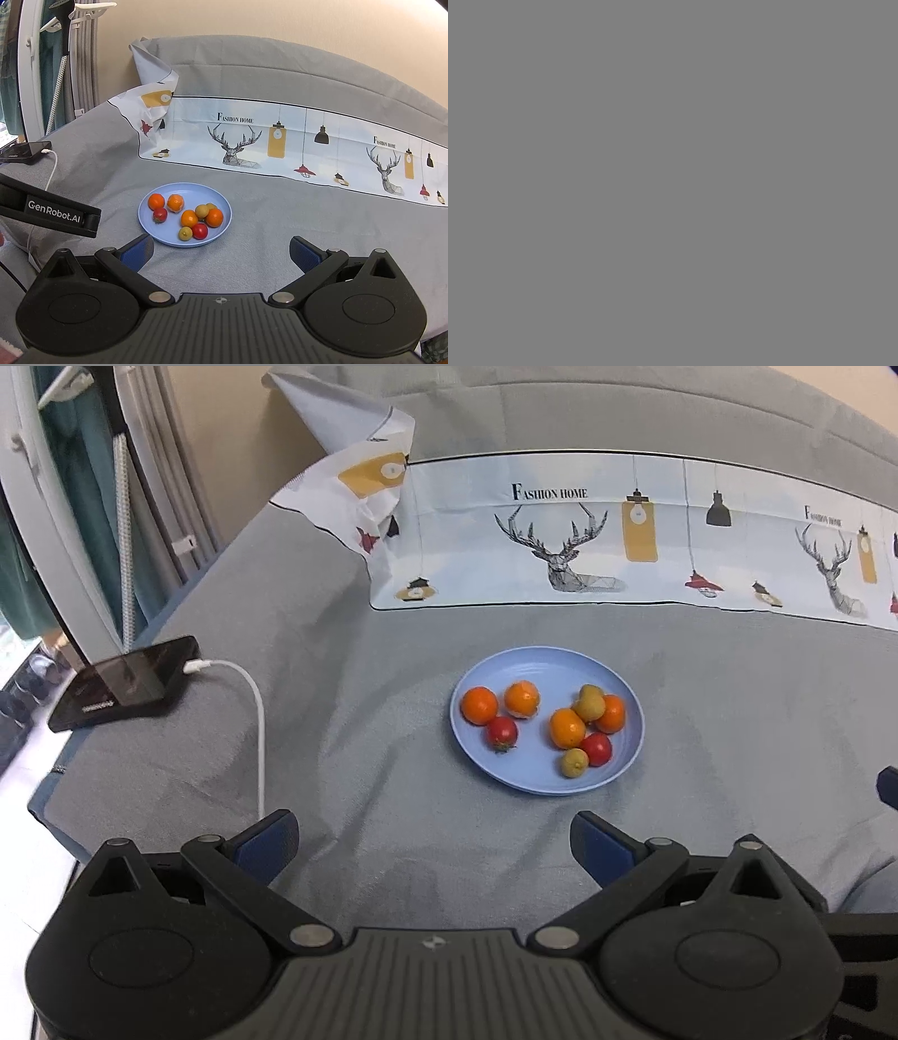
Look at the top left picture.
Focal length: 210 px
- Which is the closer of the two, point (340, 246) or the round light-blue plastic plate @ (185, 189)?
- point (340, 246)
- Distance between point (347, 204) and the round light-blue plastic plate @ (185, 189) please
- roughly 45.6cm
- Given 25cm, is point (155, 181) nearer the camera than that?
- Nope.
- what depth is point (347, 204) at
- Close to 52.6cm.
